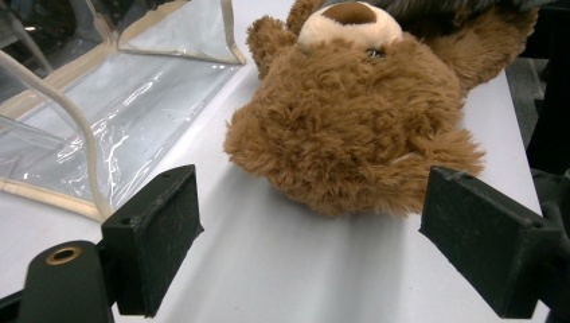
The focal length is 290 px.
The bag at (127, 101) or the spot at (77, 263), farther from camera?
the bag at (127, 101)

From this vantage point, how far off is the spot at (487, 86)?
12.1 in

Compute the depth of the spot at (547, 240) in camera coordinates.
2.3 in

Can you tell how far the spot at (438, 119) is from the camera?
5.9 in

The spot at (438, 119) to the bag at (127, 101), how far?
12.7 in

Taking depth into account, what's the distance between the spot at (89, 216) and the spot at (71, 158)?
3.3 in

